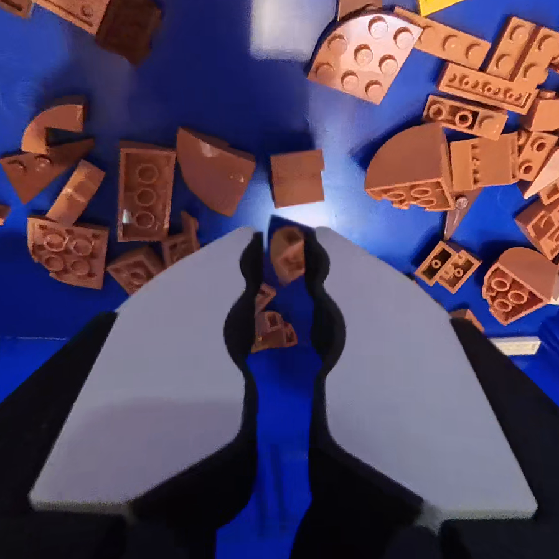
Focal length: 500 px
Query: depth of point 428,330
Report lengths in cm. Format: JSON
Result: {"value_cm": 9.3}
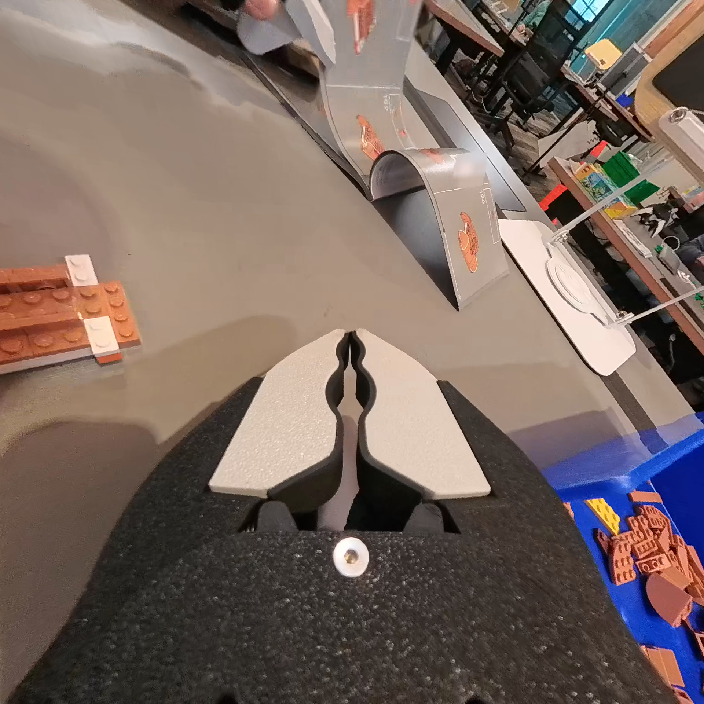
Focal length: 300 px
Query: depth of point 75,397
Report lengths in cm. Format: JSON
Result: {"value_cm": 12.0}
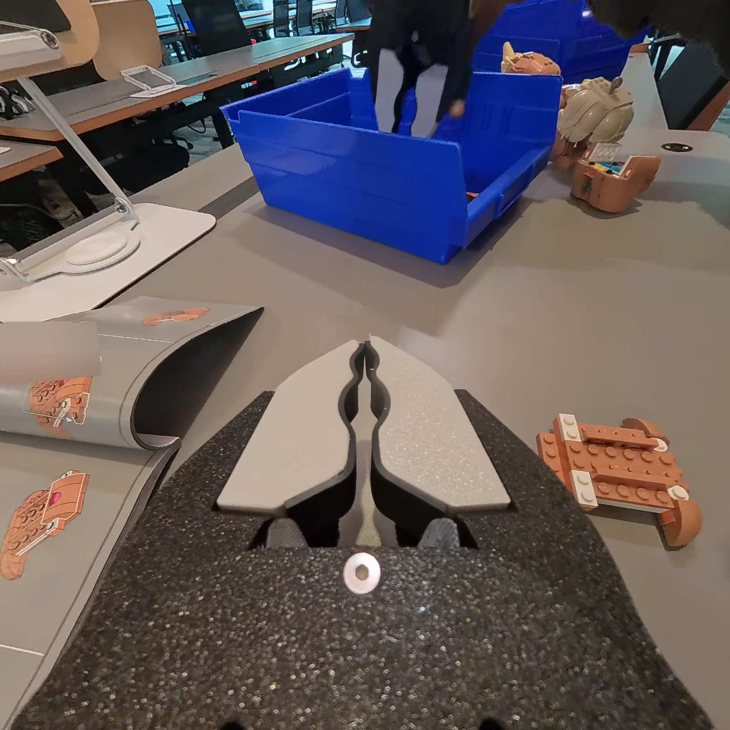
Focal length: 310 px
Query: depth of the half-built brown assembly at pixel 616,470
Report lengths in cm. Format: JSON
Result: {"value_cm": 15.1}
